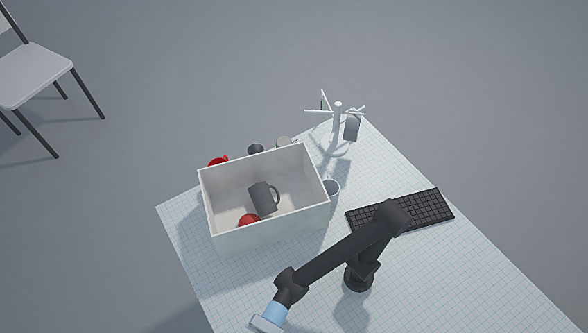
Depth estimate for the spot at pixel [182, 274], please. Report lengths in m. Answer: 1.9 meters
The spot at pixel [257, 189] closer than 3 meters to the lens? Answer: Yes
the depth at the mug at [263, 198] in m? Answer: 1.2 meters
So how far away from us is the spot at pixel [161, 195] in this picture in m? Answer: 2.2 meters
